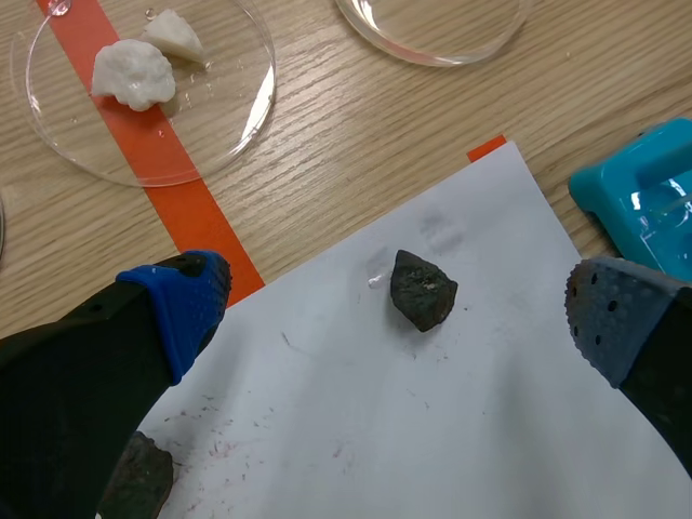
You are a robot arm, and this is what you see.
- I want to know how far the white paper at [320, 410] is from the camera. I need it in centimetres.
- 14.7 cm
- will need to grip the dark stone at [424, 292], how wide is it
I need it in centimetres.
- 2.4 cm
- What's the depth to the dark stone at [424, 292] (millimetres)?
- 143 mm
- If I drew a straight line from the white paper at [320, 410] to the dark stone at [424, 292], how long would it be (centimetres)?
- 5.4 cm
